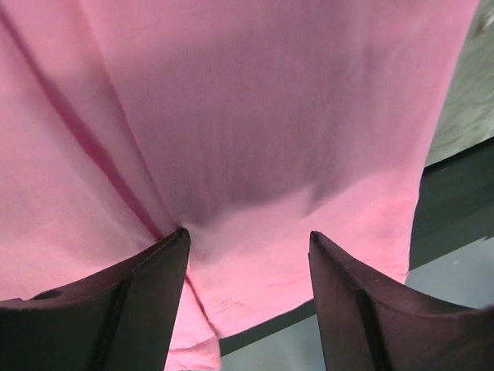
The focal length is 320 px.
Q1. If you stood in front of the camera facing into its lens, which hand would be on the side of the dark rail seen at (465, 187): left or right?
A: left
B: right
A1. A

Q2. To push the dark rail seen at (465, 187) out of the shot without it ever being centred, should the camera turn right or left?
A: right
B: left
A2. B

